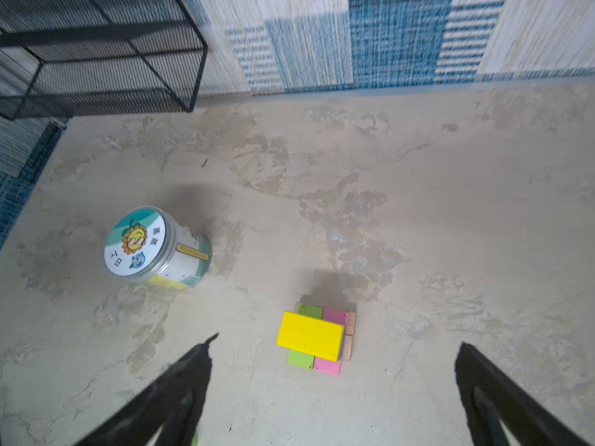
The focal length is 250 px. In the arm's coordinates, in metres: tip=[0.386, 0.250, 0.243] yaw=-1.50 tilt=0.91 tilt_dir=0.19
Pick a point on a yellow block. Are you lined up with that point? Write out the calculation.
Yellow block: at (309, 335)
Spot straight below the gripper: (359, 350)
Gap right in the picture ≈ -0.043 m
Gap up in the picture ≈ 0.014 m
Picture right, in the arm's axes = (cos(yaw), sin(yaw)) = (cos(-1.50), sin(-1.50)) = (0.071, -0.997)
Picture up, in the arm's axes = (-sin(yaw), cos(yaw)) = (0.997, 0.071)
Move = gap right × picture right + gap up × picture up = -0.043 × (0.071, -0.997) + 0.014 × (0.997, 0.071) = (0.011, 0.044) m
Goal = tip + move = (0.386, 0.250) + (0.011, 0.044) = (0.397, 0.294) m
Distance to move = √(0.011² + 0.044²) = 0.045 m
Lined up (within 0.02 m)? 0.045 ≥ 0.02, so no
